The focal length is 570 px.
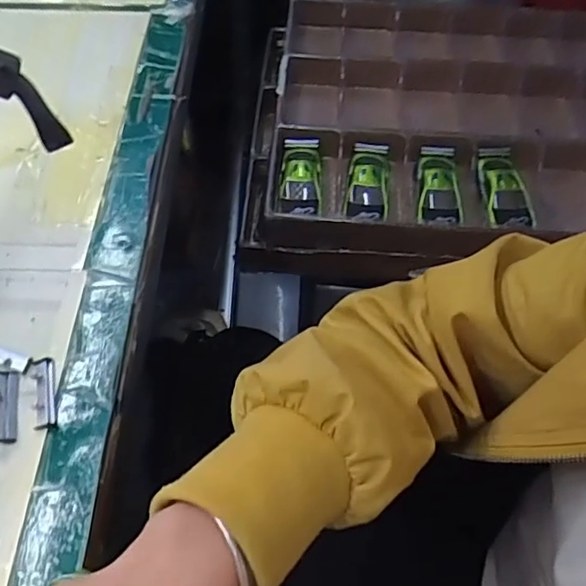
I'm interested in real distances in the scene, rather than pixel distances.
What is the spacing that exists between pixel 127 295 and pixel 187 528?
17.9cm

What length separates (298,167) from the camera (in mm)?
678

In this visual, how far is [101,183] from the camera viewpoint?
0.42 meters

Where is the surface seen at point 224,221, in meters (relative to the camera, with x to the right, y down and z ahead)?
(-0.187, -0.194, 1.540)

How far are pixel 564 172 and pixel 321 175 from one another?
30.0 centimetres

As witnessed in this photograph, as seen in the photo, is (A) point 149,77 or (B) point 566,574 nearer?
(B) point 566,574

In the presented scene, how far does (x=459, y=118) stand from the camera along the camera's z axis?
0.83 metres

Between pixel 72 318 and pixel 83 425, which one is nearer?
pixel 83 425

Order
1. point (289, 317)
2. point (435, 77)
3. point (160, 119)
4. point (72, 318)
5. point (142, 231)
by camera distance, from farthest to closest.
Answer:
point (289, 317)
point (435, 77)
point (160, 119)
point (142, 231)
point (72, 318)

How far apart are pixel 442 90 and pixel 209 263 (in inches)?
37.89

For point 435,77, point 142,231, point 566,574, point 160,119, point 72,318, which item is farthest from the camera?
point 435,77

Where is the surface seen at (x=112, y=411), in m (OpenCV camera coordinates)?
(-0.103, 0.067, 0.324)

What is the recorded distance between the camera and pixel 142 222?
40.3 cm

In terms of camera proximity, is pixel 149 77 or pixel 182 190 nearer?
pixel 149 77

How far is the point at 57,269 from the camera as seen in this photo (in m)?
0.38

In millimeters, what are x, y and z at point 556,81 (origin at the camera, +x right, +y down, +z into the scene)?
(361, -291, 779)

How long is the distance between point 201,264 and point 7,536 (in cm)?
135.9

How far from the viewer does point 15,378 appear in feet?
1.08

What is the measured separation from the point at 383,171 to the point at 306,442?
470 millimetres

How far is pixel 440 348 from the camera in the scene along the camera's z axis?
0.32 m

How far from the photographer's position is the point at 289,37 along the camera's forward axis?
0.90 metres

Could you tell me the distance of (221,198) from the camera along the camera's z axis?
1.48 metres

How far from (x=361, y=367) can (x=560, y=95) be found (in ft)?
2.23
